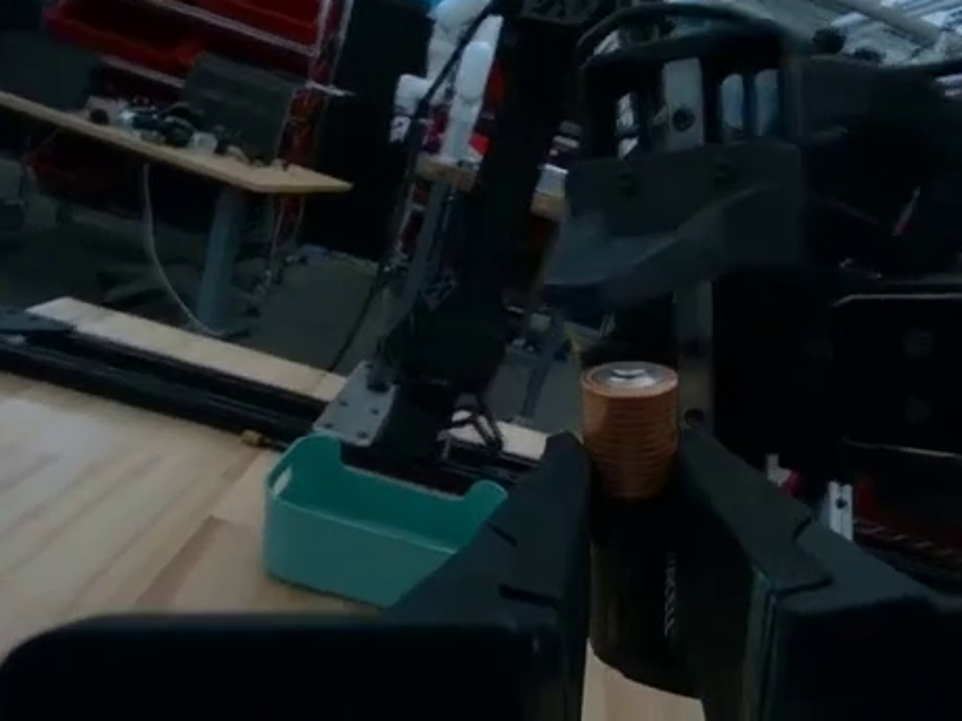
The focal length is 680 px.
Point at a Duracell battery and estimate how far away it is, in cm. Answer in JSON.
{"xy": [630, 389], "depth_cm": 9.5}
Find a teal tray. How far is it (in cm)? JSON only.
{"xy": [364, 531], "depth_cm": 39.8}
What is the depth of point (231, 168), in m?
2.32
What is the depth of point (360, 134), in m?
3.48
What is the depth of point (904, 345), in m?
0.18
